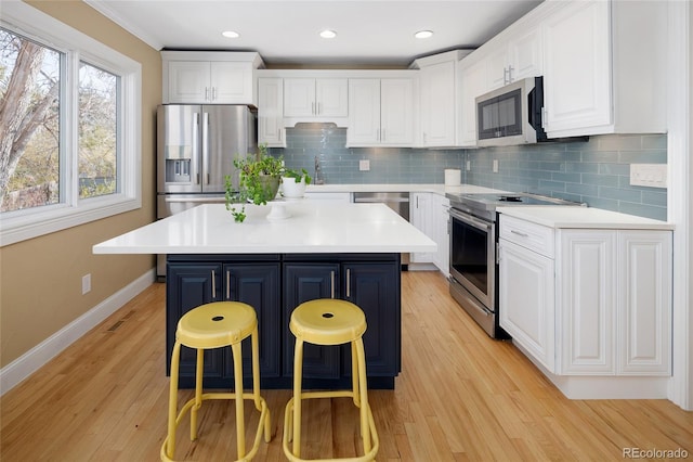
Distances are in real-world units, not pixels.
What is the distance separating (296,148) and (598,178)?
3.53m

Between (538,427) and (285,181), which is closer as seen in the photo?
(538,427)

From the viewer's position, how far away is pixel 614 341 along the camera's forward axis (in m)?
2.22

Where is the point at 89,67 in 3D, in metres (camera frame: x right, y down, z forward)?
(-2.01, -1.28, 3.47)

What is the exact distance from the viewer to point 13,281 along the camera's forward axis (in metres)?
2.44

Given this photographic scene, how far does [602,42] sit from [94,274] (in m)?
3.63

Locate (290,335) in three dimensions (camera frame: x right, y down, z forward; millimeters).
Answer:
(-276, 518, 2193)

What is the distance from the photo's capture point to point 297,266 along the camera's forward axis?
2.16 metres

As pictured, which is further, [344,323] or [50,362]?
[50,362]

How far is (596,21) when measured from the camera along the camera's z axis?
7.56ft

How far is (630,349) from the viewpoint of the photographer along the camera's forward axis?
7.27 ft

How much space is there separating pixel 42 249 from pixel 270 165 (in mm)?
1548

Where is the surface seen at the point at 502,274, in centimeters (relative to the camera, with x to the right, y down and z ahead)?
(103, 29, 290)

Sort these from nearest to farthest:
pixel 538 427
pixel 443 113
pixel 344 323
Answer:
1. pixel 344 323
2. pixel 538 427
3. pixel 443 113

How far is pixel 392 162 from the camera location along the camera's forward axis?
5527 mm

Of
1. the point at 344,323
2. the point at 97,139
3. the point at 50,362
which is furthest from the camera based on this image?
the point at 97,139

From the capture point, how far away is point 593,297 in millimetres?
2221

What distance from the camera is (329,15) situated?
369 centimetres

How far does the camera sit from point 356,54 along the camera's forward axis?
4.94 metres

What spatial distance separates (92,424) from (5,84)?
196cm

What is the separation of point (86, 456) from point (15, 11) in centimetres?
233

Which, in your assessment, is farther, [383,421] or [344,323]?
[383,421]

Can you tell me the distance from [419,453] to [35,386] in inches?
81.1
